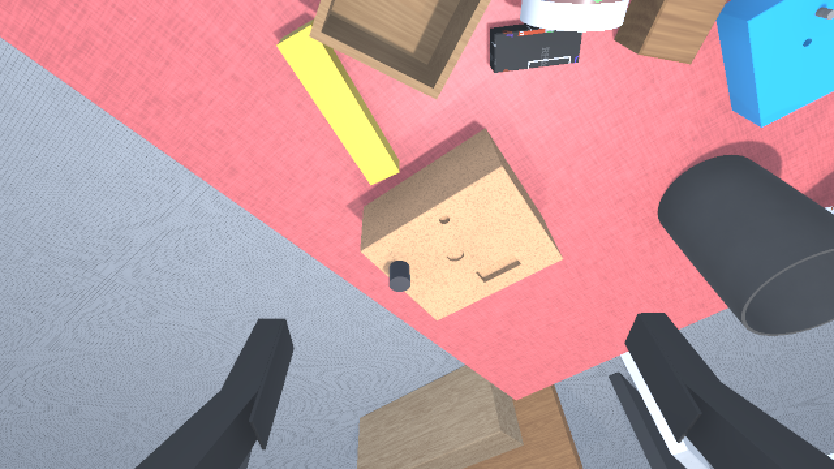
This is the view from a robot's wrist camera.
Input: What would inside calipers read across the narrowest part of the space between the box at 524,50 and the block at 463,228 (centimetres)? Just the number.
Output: 5.3
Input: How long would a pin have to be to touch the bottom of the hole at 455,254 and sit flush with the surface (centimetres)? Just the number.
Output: 0.3
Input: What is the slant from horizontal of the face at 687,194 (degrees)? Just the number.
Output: 88
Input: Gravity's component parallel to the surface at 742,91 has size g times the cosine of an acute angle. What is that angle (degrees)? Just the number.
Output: 0
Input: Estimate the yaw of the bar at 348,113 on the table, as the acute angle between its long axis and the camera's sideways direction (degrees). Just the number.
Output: 64
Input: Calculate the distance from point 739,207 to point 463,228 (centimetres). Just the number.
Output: 23.1
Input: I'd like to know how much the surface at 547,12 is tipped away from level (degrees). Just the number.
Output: 47
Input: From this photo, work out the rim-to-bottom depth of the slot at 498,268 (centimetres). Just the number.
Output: 0.7
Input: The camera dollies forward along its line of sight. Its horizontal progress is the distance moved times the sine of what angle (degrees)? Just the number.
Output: 39
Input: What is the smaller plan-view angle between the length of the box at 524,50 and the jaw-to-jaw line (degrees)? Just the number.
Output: 6
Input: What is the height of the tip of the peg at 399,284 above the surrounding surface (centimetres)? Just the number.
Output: 2.0
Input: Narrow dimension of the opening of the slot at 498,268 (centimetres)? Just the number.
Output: 1.7
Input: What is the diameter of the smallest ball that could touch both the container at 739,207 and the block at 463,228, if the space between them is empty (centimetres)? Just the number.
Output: 12.0
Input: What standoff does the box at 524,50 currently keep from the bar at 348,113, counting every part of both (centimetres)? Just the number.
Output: 10.3
